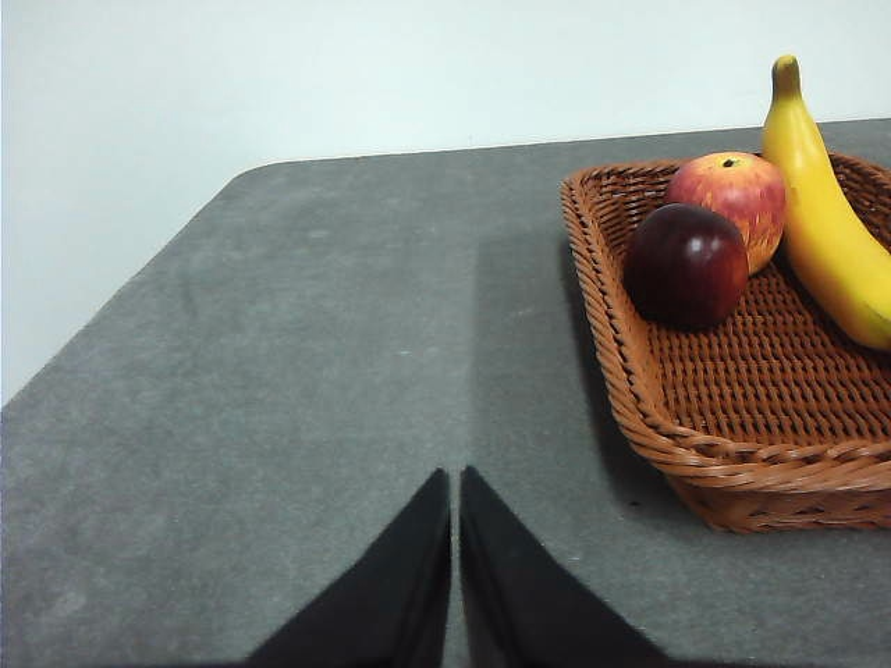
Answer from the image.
Toward the red apple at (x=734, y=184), the brown woven wicker basket at (x=759, y=411) must move in the image in this vertical direction: up.
The dark red-purple round fruit at (x=685, y=277) reaches the red apple at (x=734, y=184) after moving, by the camera's directions, 3.8cm to the right, 5.5cm up and 3.0cm forward.
The yellow banana, as compared with the dark red-purple round fruit at (x=685, y=277), is found further to the right in the image.
Toward the brown woven wicker basket at (x=759, y=411), the yellow banana at (x=842, y=265) needs a camera-frame move of 5.9cm to the left, 7.1cm down and 3.4cm back.
